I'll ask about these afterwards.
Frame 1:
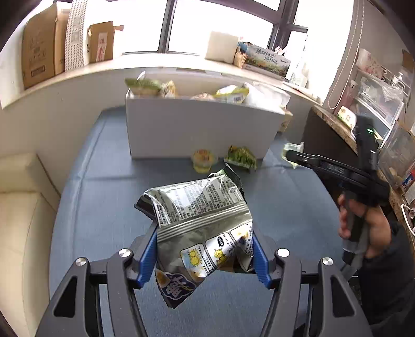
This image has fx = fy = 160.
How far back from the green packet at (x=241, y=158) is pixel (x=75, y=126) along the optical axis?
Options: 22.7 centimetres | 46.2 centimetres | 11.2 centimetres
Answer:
11.2 centimetres
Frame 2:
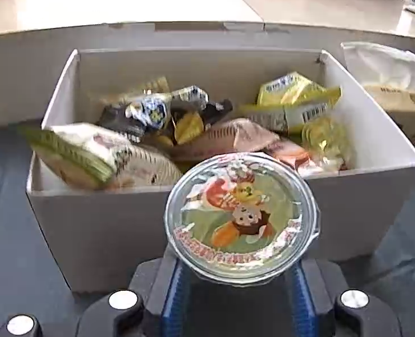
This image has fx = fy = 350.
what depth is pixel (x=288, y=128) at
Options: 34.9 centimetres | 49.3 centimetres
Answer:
34.9 centimetres
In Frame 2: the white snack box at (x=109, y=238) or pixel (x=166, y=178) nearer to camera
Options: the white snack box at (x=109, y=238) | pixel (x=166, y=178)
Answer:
the white snack box at (x=109, y=238)
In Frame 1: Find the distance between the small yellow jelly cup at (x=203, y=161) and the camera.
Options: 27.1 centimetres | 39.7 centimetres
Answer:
27.1 centimetres
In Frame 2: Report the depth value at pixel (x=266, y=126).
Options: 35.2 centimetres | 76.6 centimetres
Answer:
35.2 centimetres
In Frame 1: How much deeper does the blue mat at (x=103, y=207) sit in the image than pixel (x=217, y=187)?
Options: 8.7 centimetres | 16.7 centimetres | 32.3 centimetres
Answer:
8.7 centimetres
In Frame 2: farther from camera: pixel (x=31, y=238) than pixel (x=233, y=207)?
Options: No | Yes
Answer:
Yes
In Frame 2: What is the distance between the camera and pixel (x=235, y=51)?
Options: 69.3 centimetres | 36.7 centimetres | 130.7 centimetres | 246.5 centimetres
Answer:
36.7 centimetres
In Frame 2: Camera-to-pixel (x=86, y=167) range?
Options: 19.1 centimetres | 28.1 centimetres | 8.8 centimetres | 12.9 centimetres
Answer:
19.1 centimetres
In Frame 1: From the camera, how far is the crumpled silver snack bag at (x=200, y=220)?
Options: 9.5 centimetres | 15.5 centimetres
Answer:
9.5 centimetres
